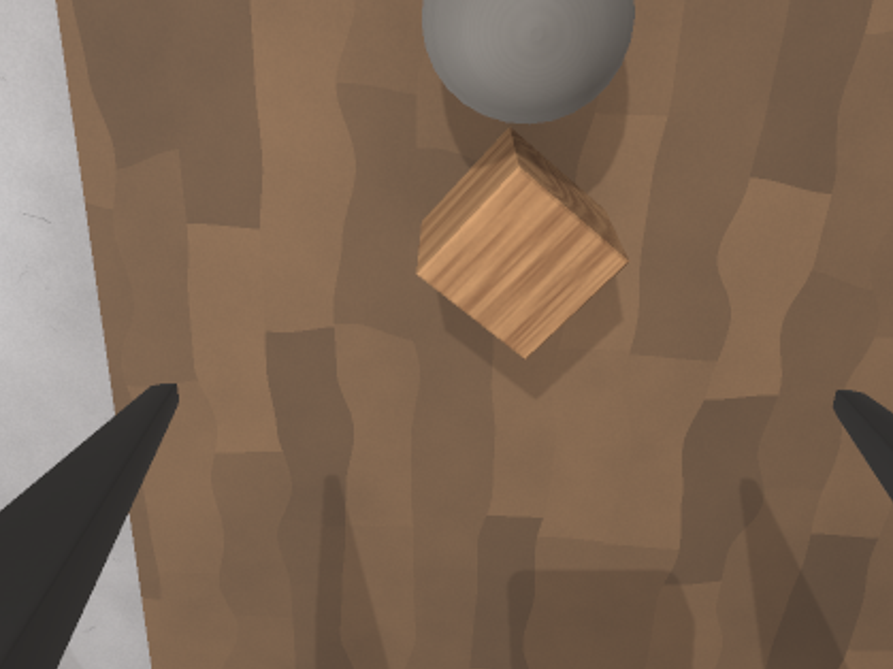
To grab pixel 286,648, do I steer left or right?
left
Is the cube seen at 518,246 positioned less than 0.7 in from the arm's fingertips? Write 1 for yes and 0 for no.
0
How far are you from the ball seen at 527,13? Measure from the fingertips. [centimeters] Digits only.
6.2
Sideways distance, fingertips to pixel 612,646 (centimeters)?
4.1 right
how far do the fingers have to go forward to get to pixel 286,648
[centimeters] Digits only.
7.3
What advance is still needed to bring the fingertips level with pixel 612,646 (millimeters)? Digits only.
72
